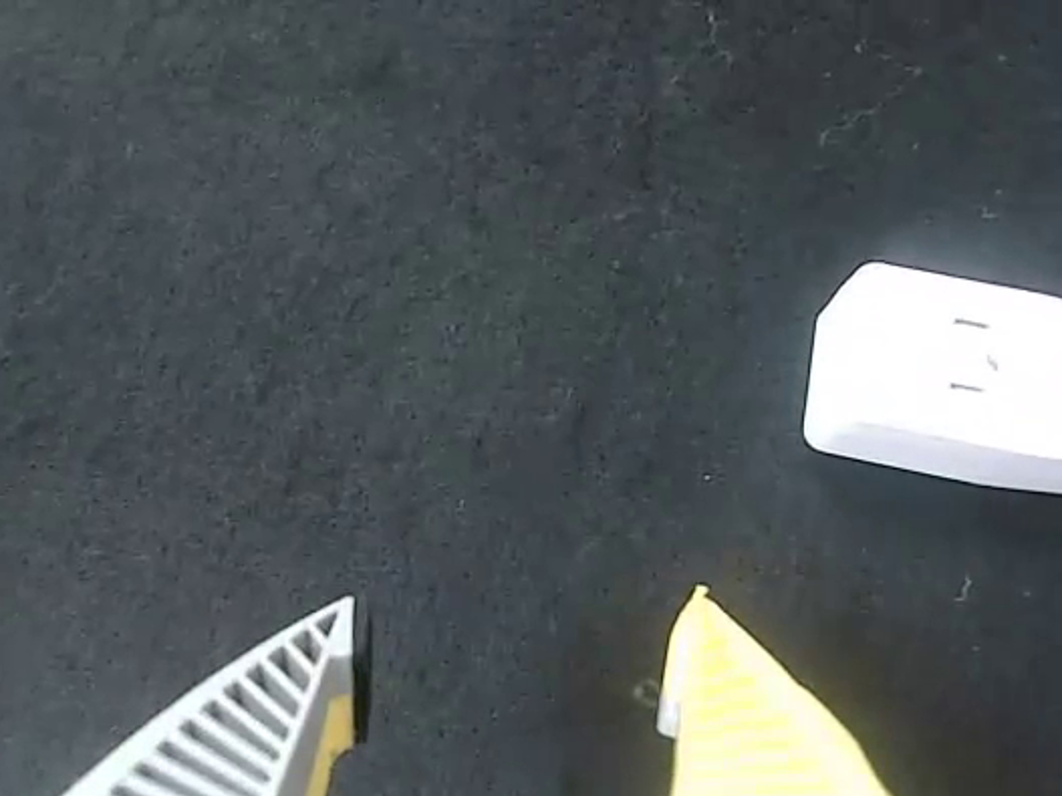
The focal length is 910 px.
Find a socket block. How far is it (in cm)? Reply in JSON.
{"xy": [948, 379], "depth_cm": 14.9}
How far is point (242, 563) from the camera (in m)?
0.183
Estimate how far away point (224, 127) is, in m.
0.212
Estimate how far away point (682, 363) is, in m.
0.179
